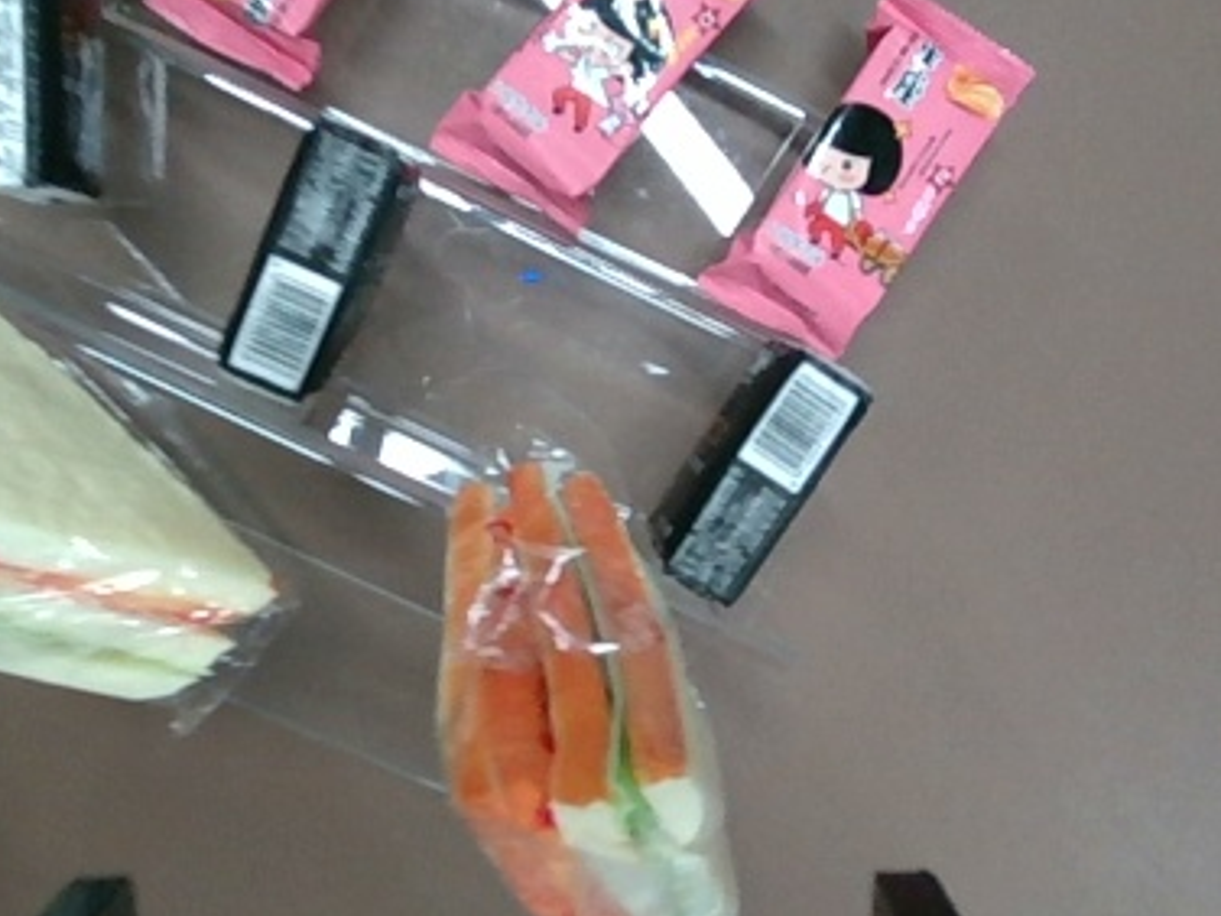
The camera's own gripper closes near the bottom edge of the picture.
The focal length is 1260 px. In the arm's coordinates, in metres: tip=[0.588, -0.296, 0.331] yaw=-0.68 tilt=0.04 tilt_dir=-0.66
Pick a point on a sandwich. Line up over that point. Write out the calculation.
Sandwich: at (586, 725)
Where the gripper would land: (530, 623)
Gap right in the image ≈ 0.011 m
Gap up in the image ≈ -0.014 m
Image right, in the arm's axes = (cos(yaw), sin(yaw)) = (cos(-0.68), sin(-0.68)) = (0.778, -0.629)
Image up, in the arm's axes = (-sin(yaw), cos(yaw)) = (0.629, 0.778)
Move = gap right × image right + gap up × image up = 0.011 × (0.778, -0.629) + (-0.014) × (0.629, 0.778) = (0.000, -0.018) m
Goal = tip + move = (0.588, -0.296) + (0.000, -0.018) = (0.588, -0.314) m
Length of the move = √(0.000² + (-0.018)²) = 0.018 m
Lined up already (within 0.02 m)? 0.018 < 0.02, so yes
